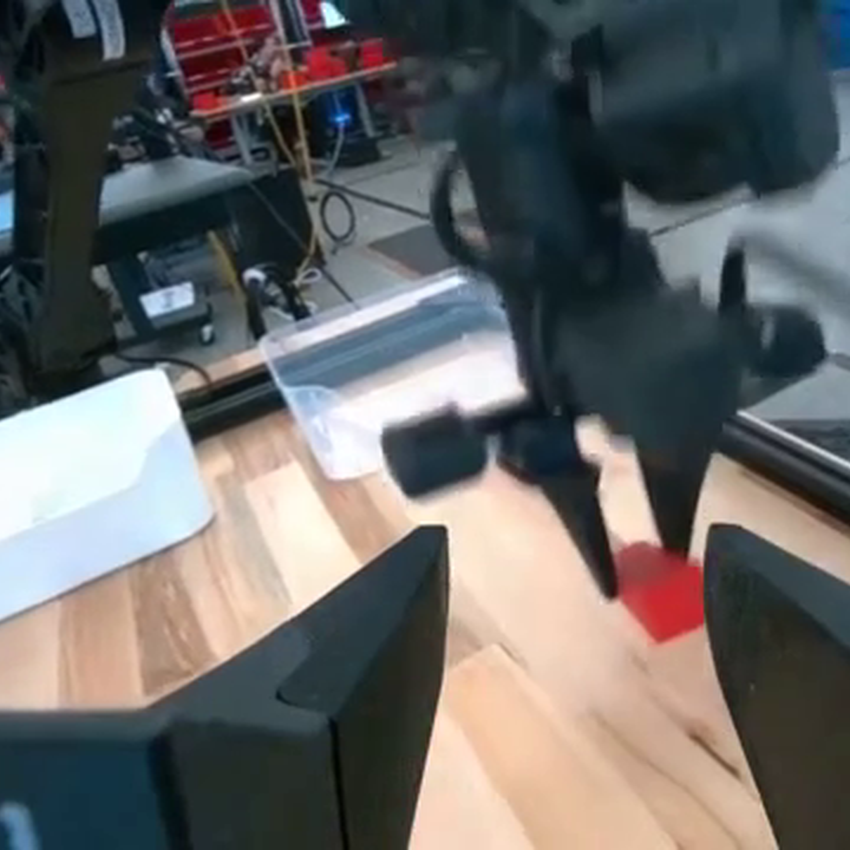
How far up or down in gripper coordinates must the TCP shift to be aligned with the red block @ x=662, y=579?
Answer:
down: 5.3 in
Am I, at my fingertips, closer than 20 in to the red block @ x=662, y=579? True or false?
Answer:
true
